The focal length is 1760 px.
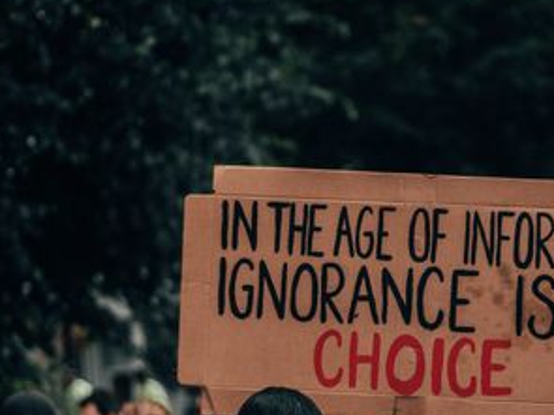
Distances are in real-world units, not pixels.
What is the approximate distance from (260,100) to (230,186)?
1084 centimetres

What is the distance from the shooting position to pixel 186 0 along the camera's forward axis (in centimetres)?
1439

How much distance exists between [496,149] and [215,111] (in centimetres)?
943

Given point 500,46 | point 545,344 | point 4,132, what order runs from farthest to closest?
point 500,46
point 4,132
point 545,344

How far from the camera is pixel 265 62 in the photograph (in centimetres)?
1505

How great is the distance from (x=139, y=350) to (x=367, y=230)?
39.0 feet

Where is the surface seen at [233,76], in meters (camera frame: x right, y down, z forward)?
(-0.35, -1.08, 14.59)

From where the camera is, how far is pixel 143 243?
14.9 meters

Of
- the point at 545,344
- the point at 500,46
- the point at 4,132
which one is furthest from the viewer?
the point at 500,46

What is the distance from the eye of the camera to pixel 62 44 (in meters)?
13.7

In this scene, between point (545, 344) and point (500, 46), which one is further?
point (500, 46)

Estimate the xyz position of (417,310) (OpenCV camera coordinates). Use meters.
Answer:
(0.37, 0.27, 4.66)

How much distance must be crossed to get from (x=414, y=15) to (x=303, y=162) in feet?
8.33

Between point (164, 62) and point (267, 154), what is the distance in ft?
11.4

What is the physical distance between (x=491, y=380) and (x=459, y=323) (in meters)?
0.18

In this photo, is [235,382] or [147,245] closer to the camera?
[235,382]

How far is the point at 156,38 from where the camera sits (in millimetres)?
13901

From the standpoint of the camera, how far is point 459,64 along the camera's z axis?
2323 centimetres

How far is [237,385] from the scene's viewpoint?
4.66m

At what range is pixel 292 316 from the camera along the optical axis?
469cm

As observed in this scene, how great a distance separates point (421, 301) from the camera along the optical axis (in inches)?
184

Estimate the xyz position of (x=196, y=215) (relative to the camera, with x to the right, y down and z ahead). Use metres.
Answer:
(-0.21, 0.02, 4.72)
